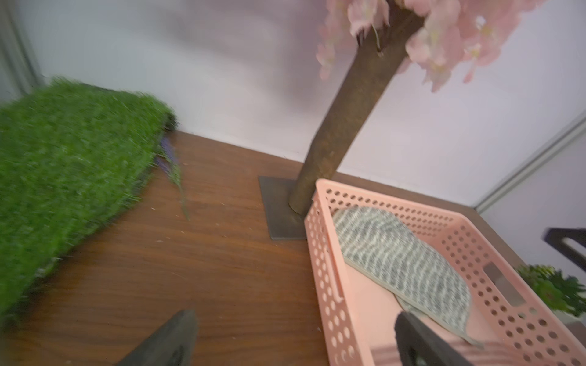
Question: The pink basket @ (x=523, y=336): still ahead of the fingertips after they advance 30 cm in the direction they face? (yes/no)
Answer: No.

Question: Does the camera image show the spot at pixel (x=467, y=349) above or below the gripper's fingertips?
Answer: Below.

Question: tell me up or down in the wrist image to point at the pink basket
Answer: Down.

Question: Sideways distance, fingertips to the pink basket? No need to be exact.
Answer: Right 36 cm.

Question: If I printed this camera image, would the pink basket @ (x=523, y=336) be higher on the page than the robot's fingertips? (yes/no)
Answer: No.

